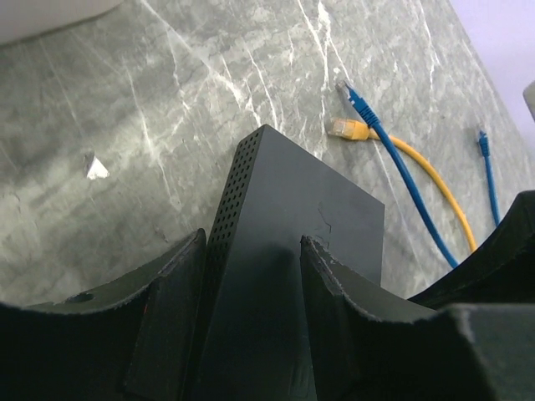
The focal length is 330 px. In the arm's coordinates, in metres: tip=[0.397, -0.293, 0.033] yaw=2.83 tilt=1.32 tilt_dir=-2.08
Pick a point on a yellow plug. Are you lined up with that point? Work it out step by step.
Yellow plug: pixel (352, 129)
Spot straight below the gripper: (253, 241)
Error right in the picture ≈ 0.092 m
Error up in the picture ≈ 0.102 m
Picture right, in the arm's axes = (cos(yaw), sin(yaw)) = (cos(2.83), sin(2.83)) = (-0.952, 0.307)
Picture up, in the arm's axes = (-sin(yaw), cos(yaw)) = (-0.307, -0.952)
Move = error right × picture right + error up × picture up = 0.092 × (-0.952, 0.307) + 0.102 × (-0.307, -0.952) = (-0.119, -0.069) m
Target = tip + move = (0.397, -0.293) + (-0.119, -0.069) = (0.278, -0.362) m
Distance to move = √((-0.119)² + (-0.069)²) = 0.138 m
Lined up (within 0.02 m)? 0.138 ≥ 0.02, so no
